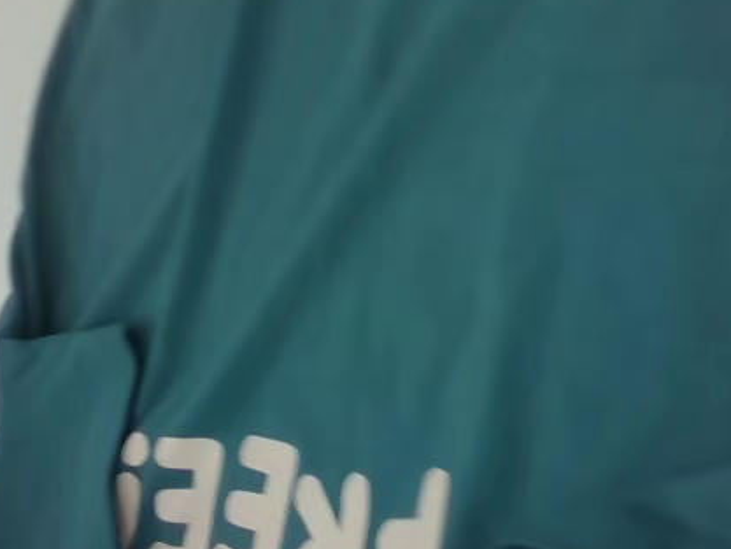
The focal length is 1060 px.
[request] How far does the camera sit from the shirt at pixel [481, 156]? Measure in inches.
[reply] 13.4 inches.
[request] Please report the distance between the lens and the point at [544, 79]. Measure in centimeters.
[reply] 33.2 centimeters.
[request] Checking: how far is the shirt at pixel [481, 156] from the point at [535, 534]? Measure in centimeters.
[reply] 12.2 centimeters.
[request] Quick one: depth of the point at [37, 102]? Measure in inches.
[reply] 21.8 inches.
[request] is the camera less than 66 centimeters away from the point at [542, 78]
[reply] Yes.
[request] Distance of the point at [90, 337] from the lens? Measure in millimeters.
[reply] 456 millimeters.
